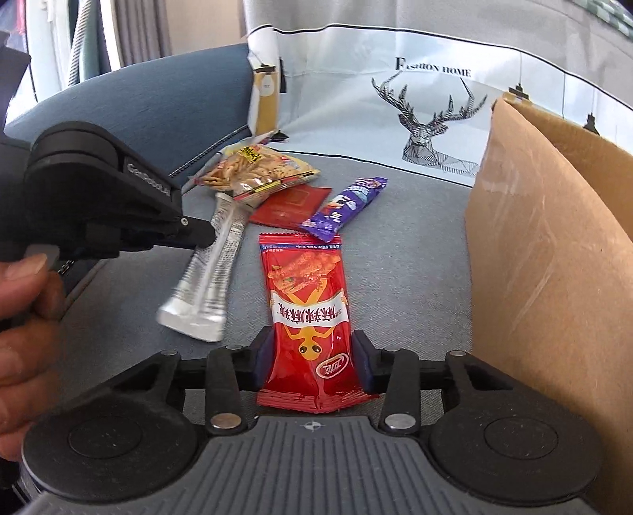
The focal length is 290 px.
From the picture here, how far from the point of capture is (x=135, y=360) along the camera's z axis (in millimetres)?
163

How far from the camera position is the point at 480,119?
37.2 centimetres

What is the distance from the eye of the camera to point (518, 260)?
0.414 ft

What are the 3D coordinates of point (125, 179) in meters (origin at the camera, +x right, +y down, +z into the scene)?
(-0.073, -0.034, 0.095)

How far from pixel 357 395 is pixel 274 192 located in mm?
210

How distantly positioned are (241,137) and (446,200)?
30.1cm

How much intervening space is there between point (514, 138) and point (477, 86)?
1.029 feet

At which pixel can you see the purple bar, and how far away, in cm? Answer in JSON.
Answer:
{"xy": [344, 208], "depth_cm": 25.3}

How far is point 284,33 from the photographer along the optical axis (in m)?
0.41

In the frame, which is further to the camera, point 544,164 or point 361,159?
point 361,159

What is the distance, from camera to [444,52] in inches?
13.82

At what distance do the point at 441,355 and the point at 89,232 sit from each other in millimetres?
232

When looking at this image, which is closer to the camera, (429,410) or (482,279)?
(429,410)

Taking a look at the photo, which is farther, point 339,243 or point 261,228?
point 261,228

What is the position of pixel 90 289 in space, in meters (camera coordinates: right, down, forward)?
(-0.194, 0.020, 0.203)

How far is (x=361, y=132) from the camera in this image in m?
0.42

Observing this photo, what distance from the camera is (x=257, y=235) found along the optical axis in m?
0.26

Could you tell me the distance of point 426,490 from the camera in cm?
3.7

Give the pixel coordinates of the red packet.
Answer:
(307,313)

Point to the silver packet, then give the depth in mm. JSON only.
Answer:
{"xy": [214, 277], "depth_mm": 210}

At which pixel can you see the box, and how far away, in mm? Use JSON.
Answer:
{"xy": [554, 254], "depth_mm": 89}
